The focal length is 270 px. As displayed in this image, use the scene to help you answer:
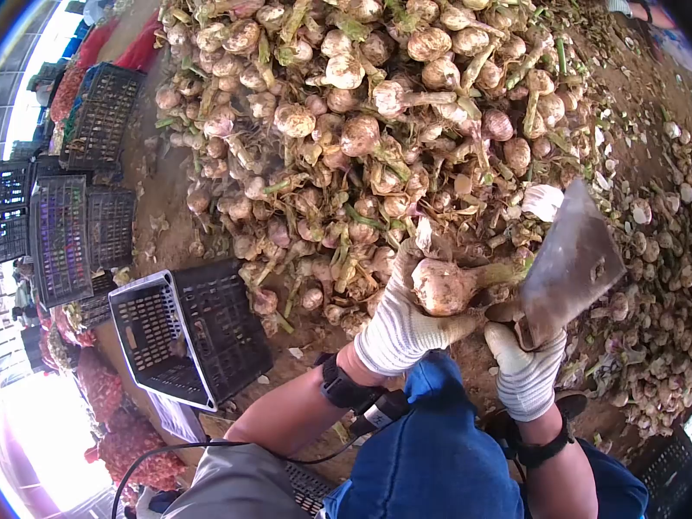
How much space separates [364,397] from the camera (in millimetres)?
245

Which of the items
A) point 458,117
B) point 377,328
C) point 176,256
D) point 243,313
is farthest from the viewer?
point 176,256

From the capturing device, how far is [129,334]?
21.64 inches

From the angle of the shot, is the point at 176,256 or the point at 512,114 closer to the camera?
the point at 512,114

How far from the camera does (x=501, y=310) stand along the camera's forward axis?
0.659 feet

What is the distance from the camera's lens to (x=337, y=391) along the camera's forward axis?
0.785 feet

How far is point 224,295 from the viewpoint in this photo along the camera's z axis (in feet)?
1.741

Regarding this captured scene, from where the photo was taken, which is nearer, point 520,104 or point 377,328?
point 377,328

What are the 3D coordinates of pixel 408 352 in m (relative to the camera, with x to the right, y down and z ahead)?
(0.050, 0.074, 0.199)

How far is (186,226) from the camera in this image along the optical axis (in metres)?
0.672

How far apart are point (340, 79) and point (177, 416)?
860mm

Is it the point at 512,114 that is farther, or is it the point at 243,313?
the point at 243,313

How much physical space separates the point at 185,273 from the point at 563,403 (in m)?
0.873

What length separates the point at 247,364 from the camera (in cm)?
54.6

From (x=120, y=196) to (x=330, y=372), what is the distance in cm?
93.6

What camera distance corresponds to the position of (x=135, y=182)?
0.726 meters

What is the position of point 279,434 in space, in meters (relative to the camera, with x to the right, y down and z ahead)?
(-0.075, 0.194, 0.243)

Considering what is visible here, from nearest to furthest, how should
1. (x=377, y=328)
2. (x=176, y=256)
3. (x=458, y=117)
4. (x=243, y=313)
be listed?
(x=377, y=328) → (x=458, y=117) → (x=243, y=313) → (x=176, y=256)

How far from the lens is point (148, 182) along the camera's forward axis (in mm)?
720

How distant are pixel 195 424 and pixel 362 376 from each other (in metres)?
0.593

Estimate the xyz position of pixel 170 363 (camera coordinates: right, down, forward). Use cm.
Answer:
(-54.6, 31.4, 64.3)

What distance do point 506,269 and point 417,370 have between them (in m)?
0.246

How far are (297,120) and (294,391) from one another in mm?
342
